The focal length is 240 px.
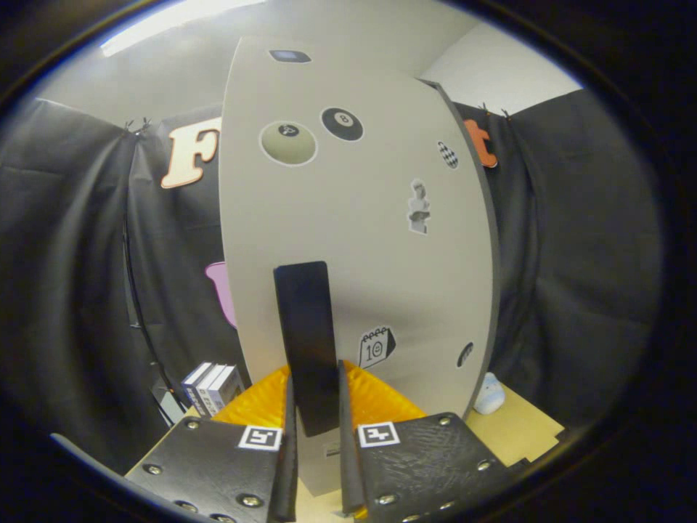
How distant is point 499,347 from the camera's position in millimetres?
939

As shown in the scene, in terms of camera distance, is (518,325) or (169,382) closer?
(169,382)

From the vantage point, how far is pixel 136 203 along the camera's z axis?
2.072 feet

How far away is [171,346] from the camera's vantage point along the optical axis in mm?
672

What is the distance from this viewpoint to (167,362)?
0.66m

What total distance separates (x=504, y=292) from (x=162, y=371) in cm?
151.3

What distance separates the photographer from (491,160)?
0.84 m

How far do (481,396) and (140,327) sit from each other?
4.087 feet

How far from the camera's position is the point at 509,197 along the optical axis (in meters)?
0.86

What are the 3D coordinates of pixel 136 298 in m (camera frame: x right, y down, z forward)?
(-0.796, 0.152, 0.629)

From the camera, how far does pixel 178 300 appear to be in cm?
68.7

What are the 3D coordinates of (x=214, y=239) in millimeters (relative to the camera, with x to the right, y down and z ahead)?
(-447, -91, 708)

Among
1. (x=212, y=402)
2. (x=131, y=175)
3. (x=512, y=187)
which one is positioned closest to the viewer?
(x=212, y=402)

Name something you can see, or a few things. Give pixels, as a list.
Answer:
- light wooden tabletop [529, 428]
- tall black handle [306, 334]
- pale grey cabinet door [351, 240]

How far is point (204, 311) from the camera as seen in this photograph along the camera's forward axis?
70.9cm

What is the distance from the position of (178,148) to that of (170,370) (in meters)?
1.03

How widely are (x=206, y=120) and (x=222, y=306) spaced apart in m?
0.85

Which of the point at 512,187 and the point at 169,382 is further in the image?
the point at 512,187
